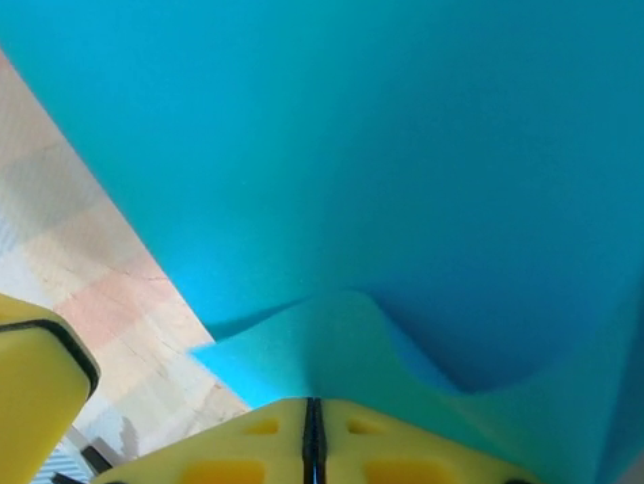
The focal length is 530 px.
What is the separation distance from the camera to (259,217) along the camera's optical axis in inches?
3.10

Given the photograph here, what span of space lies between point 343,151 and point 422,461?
0.04 m

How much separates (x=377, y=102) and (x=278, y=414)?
0.05 metres

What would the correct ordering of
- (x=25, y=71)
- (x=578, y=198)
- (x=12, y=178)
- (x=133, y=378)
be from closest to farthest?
(x=578, y=198)
(x=25, y=71)
(x=12, y=178)
(x=133, y=378)

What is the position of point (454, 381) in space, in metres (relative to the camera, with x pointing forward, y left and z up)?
(0.070, -0.017, -0.018)

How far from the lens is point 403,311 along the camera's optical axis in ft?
0.23

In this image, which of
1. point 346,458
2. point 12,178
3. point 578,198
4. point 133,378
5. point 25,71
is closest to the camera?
point 578,198

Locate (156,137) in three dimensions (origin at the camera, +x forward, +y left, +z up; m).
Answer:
(0.086, 0.027, 0.017)

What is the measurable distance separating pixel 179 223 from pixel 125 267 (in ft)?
0.14

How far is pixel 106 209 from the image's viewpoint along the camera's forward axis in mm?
118

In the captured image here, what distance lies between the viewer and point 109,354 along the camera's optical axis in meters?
0.20

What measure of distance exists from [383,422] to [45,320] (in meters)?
0.06

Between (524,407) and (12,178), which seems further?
(12,178)

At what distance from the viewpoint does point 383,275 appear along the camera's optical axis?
6.8 cm

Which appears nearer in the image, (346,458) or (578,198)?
(578,198)

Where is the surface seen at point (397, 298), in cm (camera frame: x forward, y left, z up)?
(6.8, -1.0, -0.7)

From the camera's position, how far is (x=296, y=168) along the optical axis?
68mm

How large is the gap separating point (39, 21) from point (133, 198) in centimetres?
3.5

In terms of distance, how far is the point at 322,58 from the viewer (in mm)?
56

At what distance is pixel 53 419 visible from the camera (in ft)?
0.29

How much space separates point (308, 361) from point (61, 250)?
11.1 cm

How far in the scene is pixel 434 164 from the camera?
0.05 m

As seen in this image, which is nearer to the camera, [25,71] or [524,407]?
[524,407]
